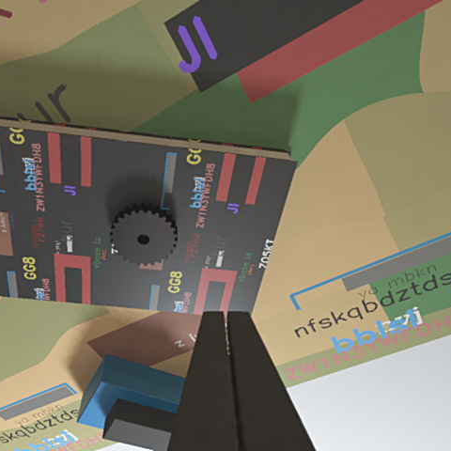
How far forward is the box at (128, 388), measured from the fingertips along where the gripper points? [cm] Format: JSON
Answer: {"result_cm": 9.9}
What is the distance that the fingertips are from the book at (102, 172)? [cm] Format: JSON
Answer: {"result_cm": 12.6}
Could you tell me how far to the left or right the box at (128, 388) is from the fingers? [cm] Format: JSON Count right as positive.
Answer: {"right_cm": -5.5}
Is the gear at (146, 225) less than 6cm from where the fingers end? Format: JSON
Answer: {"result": false}
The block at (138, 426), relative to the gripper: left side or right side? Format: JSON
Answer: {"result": "left"}
